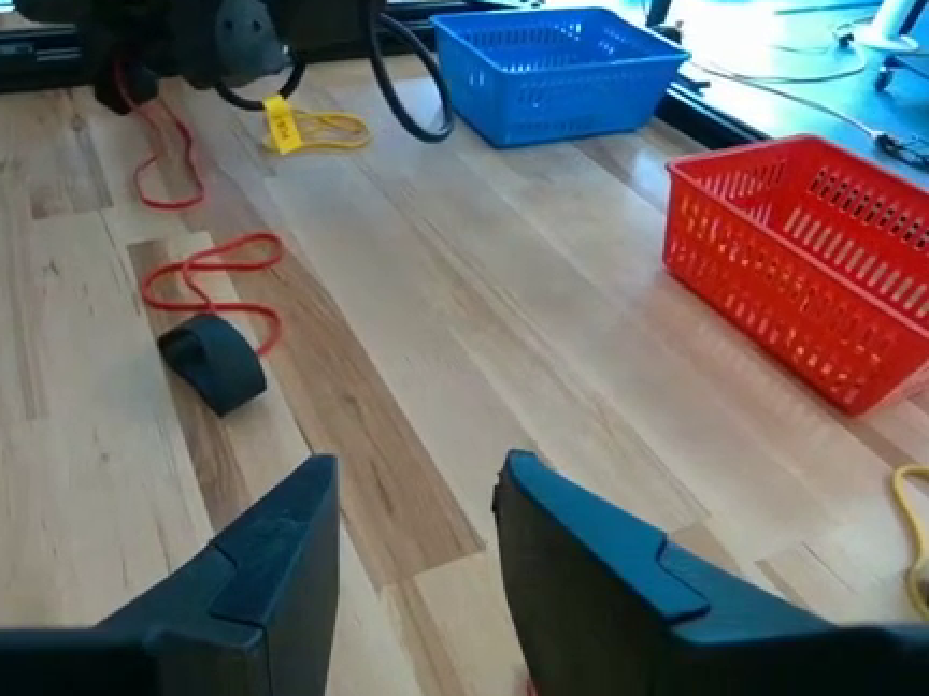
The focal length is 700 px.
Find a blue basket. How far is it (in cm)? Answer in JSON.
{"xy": [555, 71], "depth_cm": 44.0}
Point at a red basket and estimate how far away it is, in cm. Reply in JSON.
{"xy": [899, 329], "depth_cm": 26.8}
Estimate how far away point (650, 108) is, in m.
0.495
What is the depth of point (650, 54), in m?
0.502
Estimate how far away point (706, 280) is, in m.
0.353
